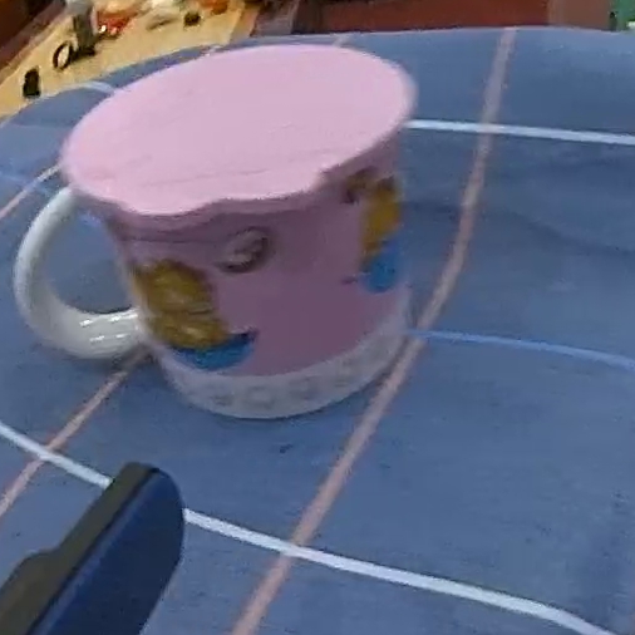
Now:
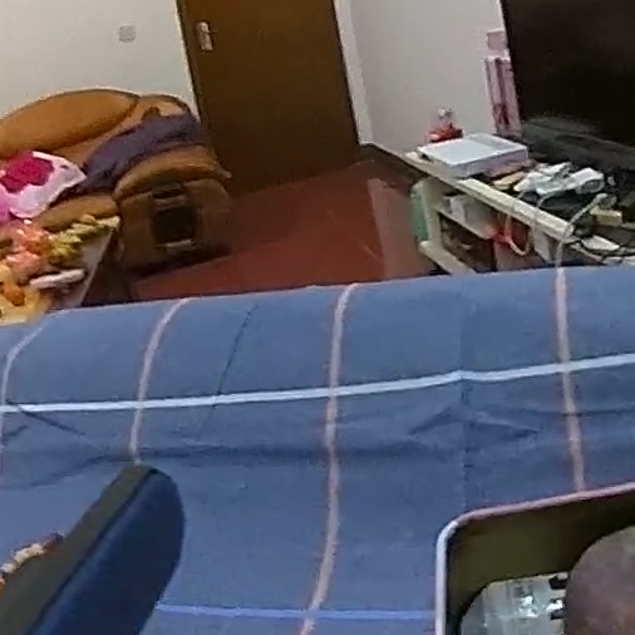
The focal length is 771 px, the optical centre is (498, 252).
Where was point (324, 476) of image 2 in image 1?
out of view
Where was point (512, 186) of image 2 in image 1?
out of view
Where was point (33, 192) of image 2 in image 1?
out of view
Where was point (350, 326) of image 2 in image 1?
out of view
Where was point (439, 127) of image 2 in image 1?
out of view
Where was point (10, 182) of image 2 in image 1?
out of view
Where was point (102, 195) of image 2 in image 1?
out of view
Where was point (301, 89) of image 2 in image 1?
out of view
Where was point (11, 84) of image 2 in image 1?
out of view
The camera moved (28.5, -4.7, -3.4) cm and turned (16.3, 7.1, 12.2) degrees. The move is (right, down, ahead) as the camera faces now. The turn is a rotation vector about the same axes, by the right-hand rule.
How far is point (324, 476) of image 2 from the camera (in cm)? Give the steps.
In image 1: out of view, so can't triangulate
Depth by eye ≈ 27.0 cm
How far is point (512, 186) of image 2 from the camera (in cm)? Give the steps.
In image 1: out of view, so can't triangulate
Depth by eye ≈ 191.1 cm
